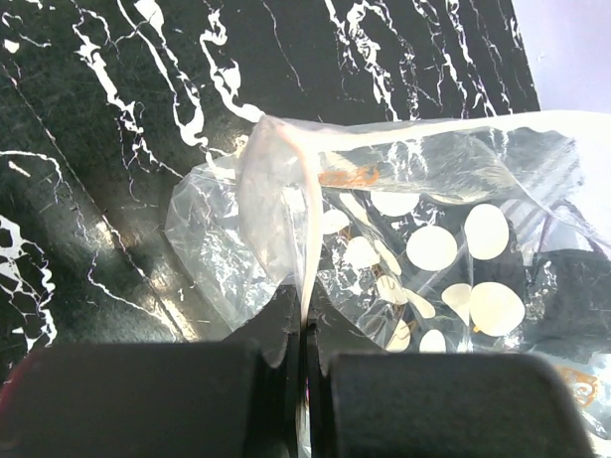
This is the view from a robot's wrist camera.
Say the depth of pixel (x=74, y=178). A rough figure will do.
In camera coordinates, pixel (x=74, y=178) has a depth of 22cm.
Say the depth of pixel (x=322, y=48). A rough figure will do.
In camera coordinates, pixel (x=322, y=48) has a depth of 32cm.
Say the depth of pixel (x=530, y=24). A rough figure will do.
In camera coordinates, pixel (x=530, y=24) has a depth of 48cm.
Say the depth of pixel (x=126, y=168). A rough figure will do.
In camera coordinates, pixel (x=126, y=168) has a depth of 24cm.
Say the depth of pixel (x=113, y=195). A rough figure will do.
In camera coordinates, pixel (x=113, y=195) has a depth of 23cm.
